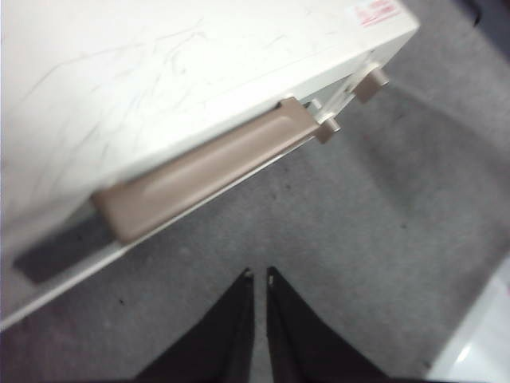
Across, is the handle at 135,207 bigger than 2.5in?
no
